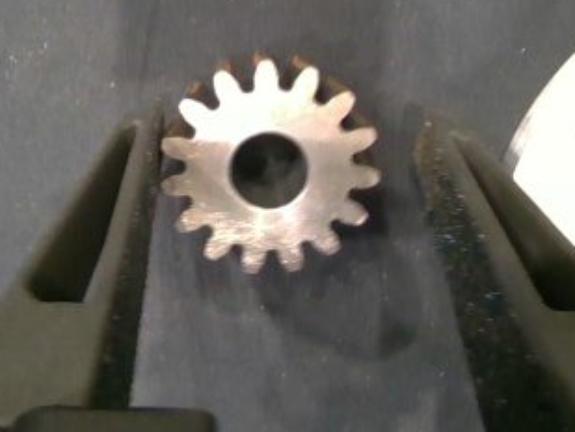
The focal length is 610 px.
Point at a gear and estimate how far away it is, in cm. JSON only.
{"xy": [267, 116], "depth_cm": 12.3}
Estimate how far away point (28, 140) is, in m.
0.139
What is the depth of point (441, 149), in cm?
11.0
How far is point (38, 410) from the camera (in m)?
0.063
